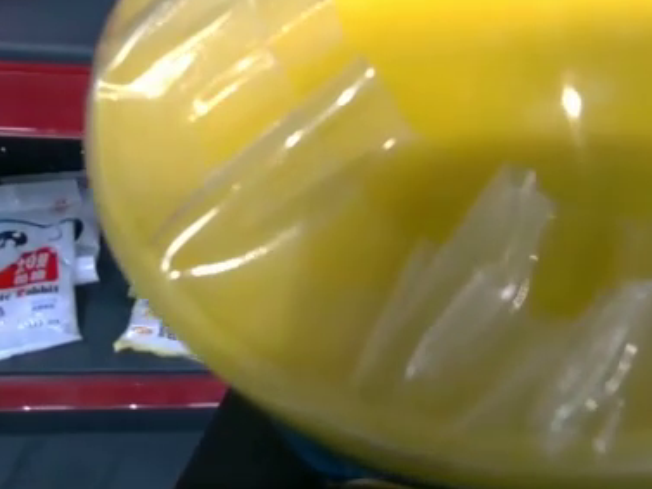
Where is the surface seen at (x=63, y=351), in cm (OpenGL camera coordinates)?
(-29.3, -12.2, -68.3)

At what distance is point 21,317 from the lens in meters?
0.687

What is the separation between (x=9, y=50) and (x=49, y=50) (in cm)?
2.0

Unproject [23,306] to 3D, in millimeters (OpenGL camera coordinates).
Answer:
(-339, -71, -691)

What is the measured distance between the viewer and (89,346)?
0.688 metres

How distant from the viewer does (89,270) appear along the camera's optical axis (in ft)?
2.367

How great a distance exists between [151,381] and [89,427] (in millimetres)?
448

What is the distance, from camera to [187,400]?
2.249 feet

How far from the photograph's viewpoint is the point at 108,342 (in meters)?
0.689

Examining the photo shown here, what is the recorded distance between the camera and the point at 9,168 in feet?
2.702

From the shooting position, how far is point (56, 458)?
39.82 inches

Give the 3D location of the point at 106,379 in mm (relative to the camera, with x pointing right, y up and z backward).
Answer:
(-244, -153, -674)

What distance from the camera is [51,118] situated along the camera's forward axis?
0.343 meters

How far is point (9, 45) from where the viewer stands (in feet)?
1.090
